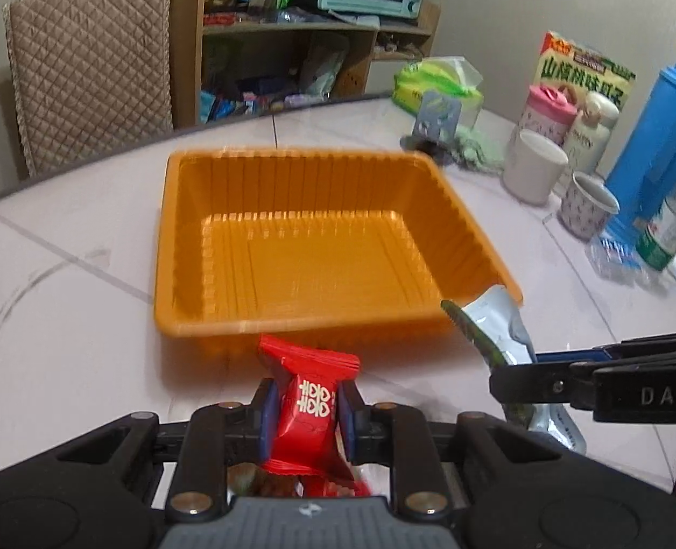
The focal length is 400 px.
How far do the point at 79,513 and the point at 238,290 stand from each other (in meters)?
0.295

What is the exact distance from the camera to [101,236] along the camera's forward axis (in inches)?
13.84

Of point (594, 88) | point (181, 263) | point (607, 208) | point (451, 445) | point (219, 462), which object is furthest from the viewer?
point (594, 88)

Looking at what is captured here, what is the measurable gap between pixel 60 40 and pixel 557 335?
3.740 ft

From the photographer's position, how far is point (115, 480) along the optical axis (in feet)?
0.190

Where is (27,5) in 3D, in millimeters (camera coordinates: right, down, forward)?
(-704, -645, 554)

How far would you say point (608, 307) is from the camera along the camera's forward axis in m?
0.433

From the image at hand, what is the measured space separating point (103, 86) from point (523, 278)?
1034mm

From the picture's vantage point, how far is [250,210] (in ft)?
1.330

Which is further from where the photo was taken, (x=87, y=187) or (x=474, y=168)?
(x=474, y=168)

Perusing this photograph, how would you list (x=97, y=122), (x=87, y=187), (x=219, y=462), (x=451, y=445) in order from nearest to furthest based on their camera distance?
1. (x=219, y=462)
2. (x=451, y=445)
3. (x=87, y=187)
4. (x=97, y=122)

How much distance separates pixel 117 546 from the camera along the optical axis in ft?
0.137

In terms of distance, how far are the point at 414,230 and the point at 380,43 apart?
1115 millimetres

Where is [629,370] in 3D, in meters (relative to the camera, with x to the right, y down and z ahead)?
(0.102, 0.032, 0.110)

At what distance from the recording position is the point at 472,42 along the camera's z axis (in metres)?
1.186

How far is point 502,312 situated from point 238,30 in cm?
94.7

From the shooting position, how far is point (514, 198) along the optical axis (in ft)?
1.830

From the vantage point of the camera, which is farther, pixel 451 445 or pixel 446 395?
pixel 446 395

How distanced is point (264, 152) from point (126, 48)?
0.784m

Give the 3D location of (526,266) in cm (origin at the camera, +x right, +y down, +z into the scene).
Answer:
(22.9, -1.2, 44.9)

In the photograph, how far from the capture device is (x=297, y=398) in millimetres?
145

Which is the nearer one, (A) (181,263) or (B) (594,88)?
(A) (181,263)

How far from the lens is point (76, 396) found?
239 millimetres
